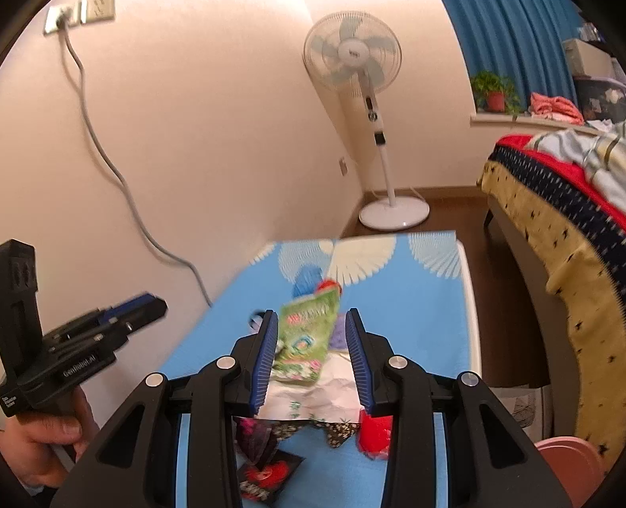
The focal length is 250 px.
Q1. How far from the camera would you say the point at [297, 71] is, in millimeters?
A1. About 798 millimeters.

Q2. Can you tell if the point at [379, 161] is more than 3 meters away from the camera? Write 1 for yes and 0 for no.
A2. 0

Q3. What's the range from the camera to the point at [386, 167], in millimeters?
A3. About 1155 millimeters.

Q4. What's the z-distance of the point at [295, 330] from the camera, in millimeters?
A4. About 266 millimeters.

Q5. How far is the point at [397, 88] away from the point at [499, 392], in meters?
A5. About 1.392 meters.

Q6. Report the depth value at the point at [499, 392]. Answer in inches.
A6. About 14.9 inches.

